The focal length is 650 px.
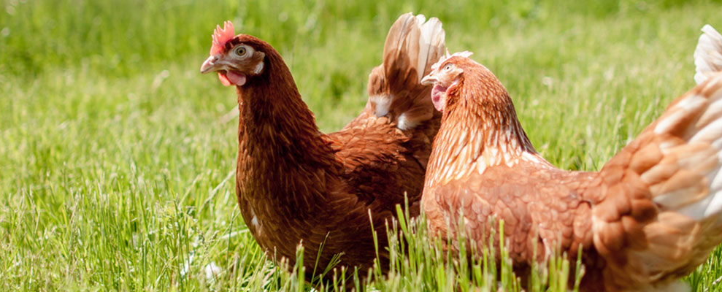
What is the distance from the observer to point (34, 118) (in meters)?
4.00

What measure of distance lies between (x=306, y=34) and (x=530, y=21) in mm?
2708

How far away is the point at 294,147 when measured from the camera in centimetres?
218

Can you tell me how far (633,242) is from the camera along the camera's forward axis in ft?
4.86

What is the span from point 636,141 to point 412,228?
0.78 m

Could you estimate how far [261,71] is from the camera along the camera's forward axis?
2169mm

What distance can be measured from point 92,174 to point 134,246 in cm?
81

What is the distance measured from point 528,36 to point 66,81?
4.32 m

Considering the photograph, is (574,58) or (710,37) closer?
(710,37)

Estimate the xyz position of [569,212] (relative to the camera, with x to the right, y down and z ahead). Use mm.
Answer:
(510, 163, 1589)

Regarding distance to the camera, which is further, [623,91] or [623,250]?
[623,91]

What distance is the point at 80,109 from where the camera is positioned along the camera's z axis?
170 inches

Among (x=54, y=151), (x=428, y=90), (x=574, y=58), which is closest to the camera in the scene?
(x=428, y=90)

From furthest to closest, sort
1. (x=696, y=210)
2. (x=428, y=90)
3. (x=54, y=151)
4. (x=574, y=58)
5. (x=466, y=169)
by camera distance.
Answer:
(x=574, y=58)
(x=54, y=151)
(x=428, y=90)
(x=466, y=169)
(x=696, y=210)

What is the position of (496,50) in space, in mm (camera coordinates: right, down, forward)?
(1190, -837, 5691)

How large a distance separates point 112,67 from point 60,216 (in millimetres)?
3733

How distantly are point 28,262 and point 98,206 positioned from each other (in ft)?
1.00

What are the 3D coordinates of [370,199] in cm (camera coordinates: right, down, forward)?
(4, 19, 229)

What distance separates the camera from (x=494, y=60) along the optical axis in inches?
205

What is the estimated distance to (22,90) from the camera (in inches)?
199

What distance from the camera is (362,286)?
2298 mm

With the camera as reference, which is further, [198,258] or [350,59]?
[350,59]

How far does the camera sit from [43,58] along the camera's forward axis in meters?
6.01
